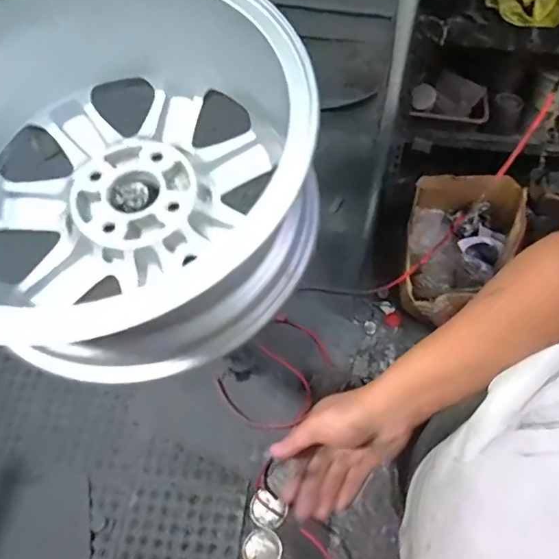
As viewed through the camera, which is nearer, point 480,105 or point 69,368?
point 69,368

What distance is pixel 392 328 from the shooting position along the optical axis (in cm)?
153.1

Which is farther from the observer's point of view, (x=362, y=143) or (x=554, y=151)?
(x=362, y=143)

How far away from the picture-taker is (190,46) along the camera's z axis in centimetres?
62.6

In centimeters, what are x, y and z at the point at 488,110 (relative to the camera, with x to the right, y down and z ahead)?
(53.9, -43.4, 123.0)

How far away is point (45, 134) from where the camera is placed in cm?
65.0

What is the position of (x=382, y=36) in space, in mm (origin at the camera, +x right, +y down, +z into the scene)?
(310, -724, 1457)

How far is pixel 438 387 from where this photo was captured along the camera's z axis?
46.4 cm

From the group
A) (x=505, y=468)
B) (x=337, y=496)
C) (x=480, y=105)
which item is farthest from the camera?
(x=480, y=105)

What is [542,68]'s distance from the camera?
3.615 ft

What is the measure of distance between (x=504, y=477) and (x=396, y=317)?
126.6cm

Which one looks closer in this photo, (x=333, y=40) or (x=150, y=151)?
(x=150, y=151)

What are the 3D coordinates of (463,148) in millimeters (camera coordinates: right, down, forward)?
(502, -357, 1313)

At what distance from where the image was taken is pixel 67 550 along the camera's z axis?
1.49 meters

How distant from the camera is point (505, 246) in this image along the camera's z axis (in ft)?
4.47

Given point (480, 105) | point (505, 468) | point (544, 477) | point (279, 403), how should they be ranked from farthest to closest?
1. point (279, 403)
2. point (480, 105)
3. point (505, 468)
4. point (544, 477)

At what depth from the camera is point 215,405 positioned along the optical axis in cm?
145.3

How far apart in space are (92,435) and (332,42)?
138.3cm

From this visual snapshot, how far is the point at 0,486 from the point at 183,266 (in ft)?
4.20

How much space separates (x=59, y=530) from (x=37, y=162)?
1.24 metres

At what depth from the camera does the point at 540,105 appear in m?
1.18

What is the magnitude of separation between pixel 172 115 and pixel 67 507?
1290 mm

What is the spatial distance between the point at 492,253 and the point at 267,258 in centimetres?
106.4
